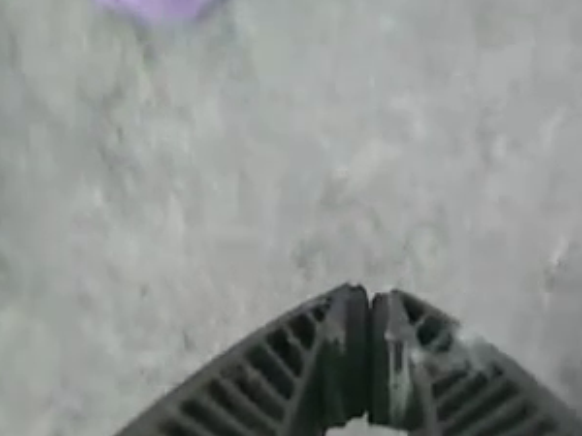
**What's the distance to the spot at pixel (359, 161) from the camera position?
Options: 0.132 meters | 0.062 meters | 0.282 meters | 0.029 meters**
0.282 meters

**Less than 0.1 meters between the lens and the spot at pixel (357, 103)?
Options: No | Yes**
No

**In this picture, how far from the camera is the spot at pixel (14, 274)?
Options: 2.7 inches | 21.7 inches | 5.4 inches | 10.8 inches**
10.8 inches

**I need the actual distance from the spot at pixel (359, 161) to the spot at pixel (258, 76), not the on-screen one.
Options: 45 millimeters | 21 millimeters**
45 millimeters

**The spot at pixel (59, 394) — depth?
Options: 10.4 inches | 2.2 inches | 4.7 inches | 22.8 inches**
10.4 inches

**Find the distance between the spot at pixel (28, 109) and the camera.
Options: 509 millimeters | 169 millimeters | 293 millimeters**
293 millimeters

